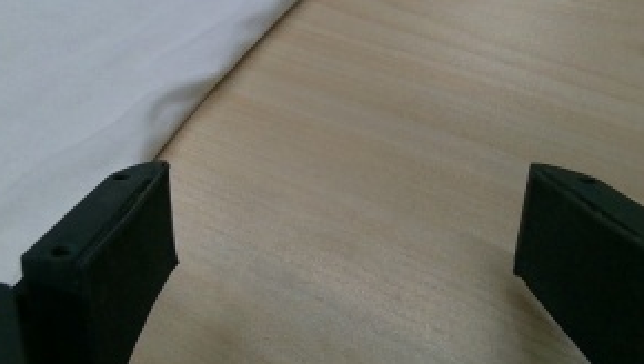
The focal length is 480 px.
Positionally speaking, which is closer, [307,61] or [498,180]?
[498,180]

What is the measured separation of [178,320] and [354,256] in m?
0.044

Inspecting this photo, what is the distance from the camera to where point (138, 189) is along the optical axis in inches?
3.19

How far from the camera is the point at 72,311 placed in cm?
6.2

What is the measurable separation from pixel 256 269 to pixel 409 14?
10.1 cm

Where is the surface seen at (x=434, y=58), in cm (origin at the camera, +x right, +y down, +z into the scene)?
(3.5, -3.9, 15.1)

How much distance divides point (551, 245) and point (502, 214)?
0.038 metres

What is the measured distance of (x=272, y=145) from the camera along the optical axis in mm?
139

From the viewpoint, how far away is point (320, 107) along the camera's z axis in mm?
144

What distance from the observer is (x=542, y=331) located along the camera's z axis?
0.348ft

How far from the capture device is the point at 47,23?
0.177m

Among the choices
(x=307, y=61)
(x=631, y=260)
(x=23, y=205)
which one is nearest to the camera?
(x=631, y=260)

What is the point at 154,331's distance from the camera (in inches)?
4.43

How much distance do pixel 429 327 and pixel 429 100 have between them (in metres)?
0.065

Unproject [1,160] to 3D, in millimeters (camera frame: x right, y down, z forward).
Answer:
(-98, -6, 142)

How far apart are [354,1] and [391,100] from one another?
0.049 metres

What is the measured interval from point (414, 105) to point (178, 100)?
0.072 meters

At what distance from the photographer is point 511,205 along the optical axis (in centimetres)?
12.2

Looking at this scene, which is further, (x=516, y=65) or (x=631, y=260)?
(x=516, y=65)

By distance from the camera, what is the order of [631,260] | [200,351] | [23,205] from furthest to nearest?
1. [23,205]
2. [200,351]
3. [631,260]

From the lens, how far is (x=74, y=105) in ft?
0.499

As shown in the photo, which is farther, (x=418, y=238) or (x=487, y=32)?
(x=487, y=32)

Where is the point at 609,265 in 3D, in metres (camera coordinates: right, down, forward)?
(0.041, 0.012, 0.072)
